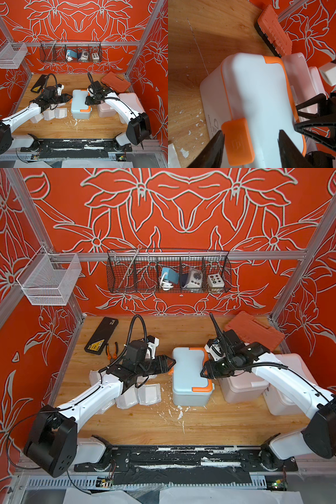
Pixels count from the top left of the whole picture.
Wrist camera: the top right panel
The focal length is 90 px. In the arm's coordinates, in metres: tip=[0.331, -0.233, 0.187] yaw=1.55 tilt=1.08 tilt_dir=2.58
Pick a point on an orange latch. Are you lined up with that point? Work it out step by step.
Orange latch: pixel (238, 140)
Spot straight below the gripper: (243, 133)
Gap right in the picture ≈ -0.003 m
Gap up in the picture ≈ -0.006 m
Picture right, in the arm's axes = (cos(yaw), sin(yaw)) = (cos(1.55), sin(1.55)) = (0.021, 1.000)
Picture up, in the arm's axes = (-sin(yaw), cos(yaw)) = (-1.000, 0.021)
Move = gap right × picture right + gap up × picture up = -0.003 × (0.021, 1.000) + (-0.006) × (-1.000, 0.021) = (0.006, -0.003) m
New position = tip + move = (0.331, -0.233) + (0.006, -0.003) = (0.337, -0.236) m
Distance to move = √(0.006² + (-0.003)²) = 0.007 m
Lined up (within 0.02 m)? 0.007 < 0.02, so yes
